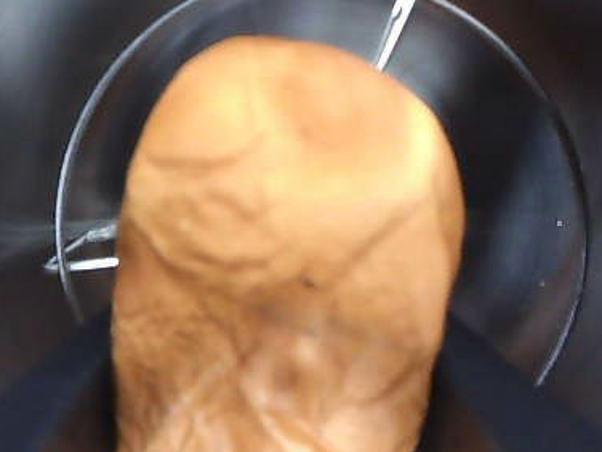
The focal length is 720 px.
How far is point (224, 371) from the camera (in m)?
0.08
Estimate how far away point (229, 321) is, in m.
0.08
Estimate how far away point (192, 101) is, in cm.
8.9
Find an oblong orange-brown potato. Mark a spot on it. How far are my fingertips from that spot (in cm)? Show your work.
Where the fingertips would meet: at (268, 312), depth ≈ 12.3 cm
Oblong orange-brown potato: at (282, 287), depth ≈ 8.2 cm
Forward = object depth - fingertip depth = 8.2 - 12.3 = -4.1 cm
Right of the fingertips ≈ 0.1 cm
Down from the fingertips ≈ -1.3 cm
Distance = √(forward² + right² + down²) = √((-4.1)² + 0.1² + (-1.3)²) = 4.3 cm
